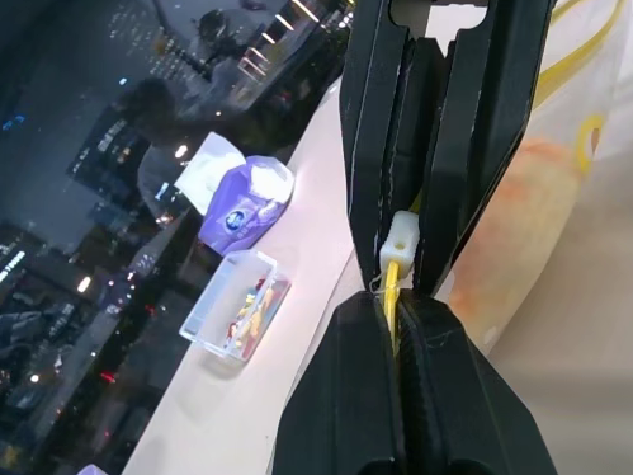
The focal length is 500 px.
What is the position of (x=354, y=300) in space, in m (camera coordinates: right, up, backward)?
(0.006, -0.011, -0.083)

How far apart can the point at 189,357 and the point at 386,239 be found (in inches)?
22.53

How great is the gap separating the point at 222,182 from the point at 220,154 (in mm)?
37

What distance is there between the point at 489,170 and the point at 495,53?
20 mm

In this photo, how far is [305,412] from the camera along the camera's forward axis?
0.215 ft

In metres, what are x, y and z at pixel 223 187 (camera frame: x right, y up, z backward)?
(-0.120, 0.064, -0.664)

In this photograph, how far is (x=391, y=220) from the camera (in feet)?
0.312

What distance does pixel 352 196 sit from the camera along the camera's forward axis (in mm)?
98

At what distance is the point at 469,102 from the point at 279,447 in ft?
0.211

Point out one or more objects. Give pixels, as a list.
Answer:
- orange snack (525, 196)
- clear plastic bag (562, 149)

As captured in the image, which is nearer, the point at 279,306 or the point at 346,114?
the point at 346,114

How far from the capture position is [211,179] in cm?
68.2

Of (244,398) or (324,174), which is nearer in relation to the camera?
(244,398)

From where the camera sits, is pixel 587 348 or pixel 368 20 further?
pixel 587 348

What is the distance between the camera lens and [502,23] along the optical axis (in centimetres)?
8.7

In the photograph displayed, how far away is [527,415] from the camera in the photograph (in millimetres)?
62

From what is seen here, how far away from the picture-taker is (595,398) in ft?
0.565

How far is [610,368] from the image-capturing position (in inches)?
6.86
